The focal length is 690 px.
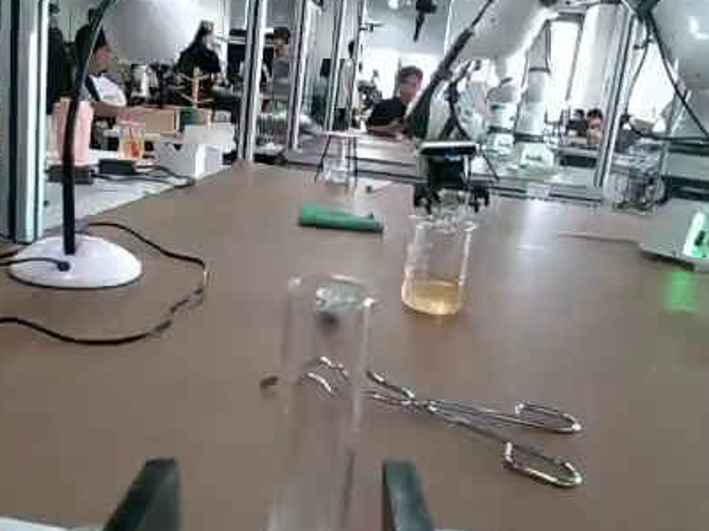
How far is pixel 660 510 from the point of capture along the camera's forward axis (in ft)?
1.371

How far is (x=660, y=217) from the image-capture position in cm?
127.8

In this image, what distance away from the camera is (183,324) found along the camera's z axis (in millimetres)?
630

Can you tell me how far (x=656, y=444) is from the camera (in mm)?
509

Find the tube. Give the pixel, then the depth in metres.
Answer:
(317,400), 0.130 metres

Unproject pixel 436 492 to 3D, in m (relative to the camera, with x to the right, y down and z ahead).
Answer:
(0.047, 0.133, 0.405)

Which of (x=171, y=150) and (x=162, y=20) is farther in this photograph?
(x=171, y=150)

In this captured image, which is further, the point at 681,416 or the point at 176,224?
the point at 176,224

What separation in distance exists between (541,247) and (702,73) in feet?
1.258

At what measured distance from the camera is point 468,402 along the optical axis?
540mm

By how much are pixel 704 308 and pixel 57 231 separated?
2.895 ft

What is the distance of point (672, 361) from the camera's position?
2.290ft

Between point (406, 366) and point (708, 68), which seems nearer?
point (406, 366)

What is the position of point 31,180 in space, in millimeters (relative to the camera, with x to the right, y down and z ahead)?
(-393, -104, 816)

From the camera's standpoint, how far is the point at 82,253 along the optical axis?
74.3 centimetres

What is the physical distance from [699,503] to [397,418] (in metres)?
0.196

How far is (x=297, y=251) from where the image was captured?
97.7cm

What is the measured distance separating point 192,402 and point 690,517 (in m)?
0.323
